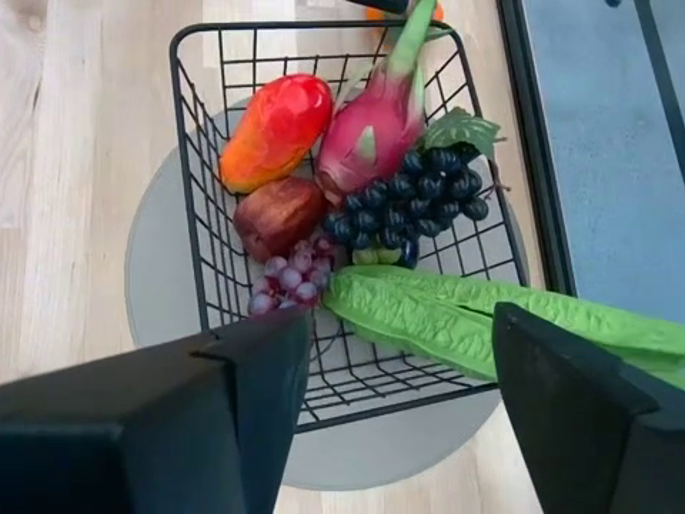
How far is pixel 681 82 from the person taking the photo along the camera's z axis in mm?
1787

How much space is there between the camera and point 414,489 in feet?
1.297

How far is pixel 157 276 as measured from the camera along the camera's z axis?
1.302 feet

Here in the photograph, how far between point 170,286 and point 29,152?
6.87 inches

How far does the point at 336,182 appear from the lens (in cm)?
37.8

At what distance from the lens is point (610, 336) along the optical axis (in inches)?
11.27

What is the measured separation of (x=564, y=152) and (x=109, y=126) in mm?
1544

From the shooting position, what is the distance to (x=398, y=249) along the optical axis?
354 mm

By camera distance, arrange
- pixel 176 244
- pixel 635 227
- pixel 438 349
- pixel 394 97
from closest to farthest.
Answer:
pixel 438 349 → pixel 394 97 → pixel 176 244 → pixel 635 227

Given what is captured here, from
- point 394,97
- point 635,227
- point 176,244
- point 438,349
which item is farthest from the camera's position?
point 635,227

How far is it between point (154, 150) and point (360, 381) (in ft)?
0.925

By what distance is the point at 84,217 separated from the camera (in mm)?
397

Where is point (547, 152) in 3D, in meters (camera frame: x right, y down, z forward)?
(0.229, -0.117, 0.514)

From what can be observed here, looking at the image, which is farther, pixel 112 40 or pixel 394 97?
pixel 112 40

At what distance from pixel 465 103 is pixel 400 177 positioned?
0.815 feet

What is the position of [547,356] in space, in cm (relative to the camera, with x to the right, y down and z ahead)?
(3.5, 1.7, 7.9)

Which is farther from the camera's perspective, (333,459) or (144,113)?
(144,113)

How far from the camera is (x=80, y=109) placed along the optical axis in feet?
1.379

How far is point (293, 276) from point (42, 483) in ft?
1.023

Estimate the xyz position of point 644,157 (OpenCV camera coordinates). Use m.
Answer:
(1.090, -0.359, 1.656)

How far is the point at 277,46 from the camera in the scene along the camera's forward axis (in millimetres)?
481

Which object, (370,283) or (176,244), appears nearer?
(370,283)

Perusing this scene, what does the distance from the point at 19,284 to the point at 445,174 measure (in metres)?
0.351
